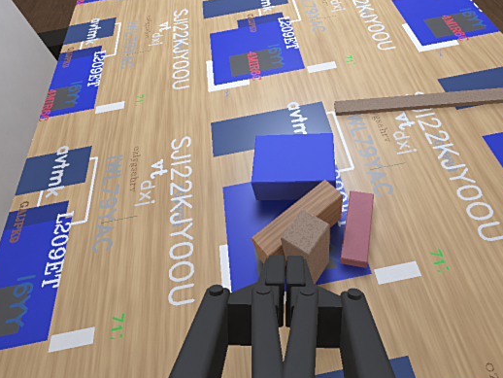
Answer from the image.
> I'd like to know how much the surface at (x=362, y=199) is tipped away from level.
0 degrees
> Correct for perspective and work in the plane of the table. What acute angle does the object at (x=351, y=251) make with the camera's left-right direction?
74 degrees
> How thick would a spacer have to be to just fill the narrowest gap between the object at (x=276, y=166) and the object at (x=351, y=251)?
0.012 m
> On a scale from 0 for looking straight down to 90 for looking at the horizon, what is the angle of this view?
34 degrees
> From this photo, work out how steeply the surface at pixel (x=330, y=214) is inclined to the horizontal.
90 degrees
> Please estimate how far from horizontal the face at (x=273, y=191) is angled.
90 degrees
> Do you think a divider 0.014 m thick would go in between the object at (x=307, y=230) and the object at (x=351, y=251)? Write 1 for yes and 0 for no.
0
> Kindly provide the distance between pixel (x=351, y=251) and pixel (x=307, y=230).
0.067 m
